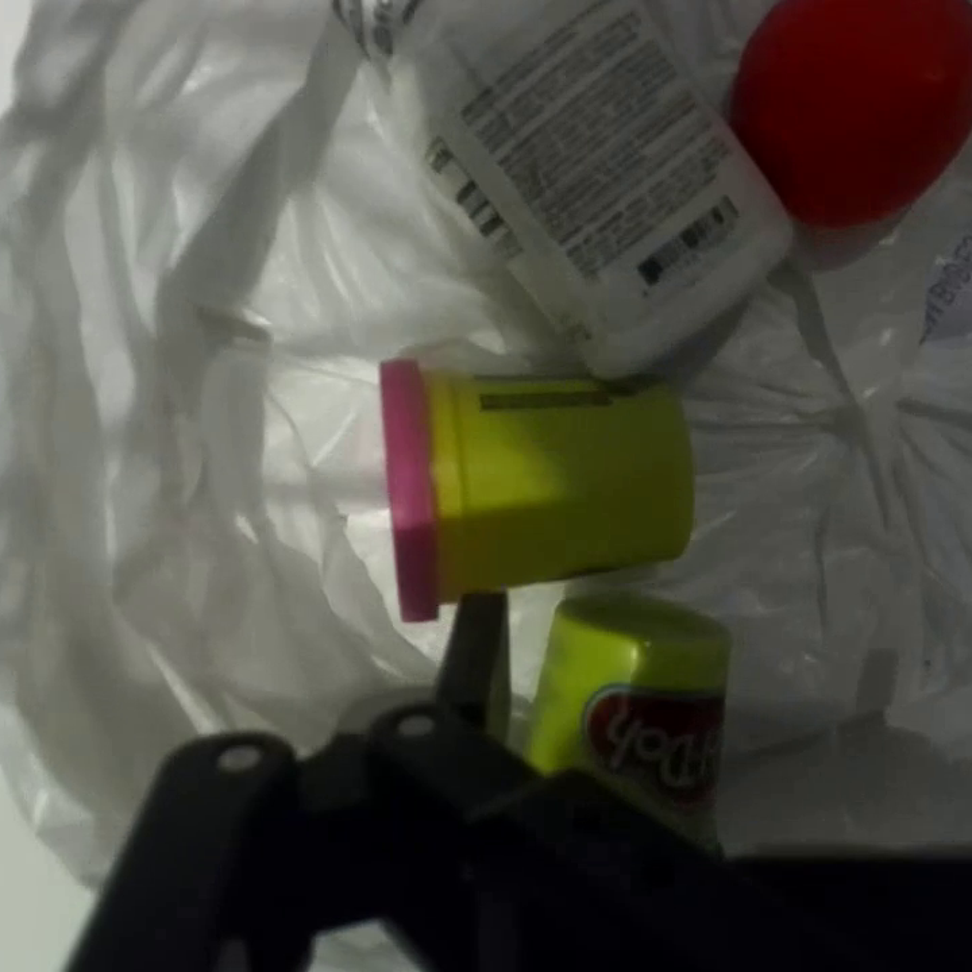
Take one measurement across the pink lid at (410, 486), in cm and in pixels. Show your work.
Real size ≈ 4.7 cm
Endpoints: (401, 359), (420, 622)
Apparent size = √((420 − 401)² + (622 − 359)²) = 264 px
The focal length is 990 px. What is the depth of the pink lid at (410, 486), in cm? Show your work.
Depth = focal length × real size / apparent size = 990 × 4.7 / 264 = 17.6 cm
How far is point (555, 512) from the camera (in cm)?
17.5
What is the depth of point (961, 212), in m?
0.197
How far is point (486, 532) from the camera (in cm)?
17.2
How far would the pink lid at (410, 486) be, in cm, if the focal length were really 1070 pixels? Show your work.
Depth = focal length × real size / apparent size = 1070 × 4.7 / 264 = 19.0 cm
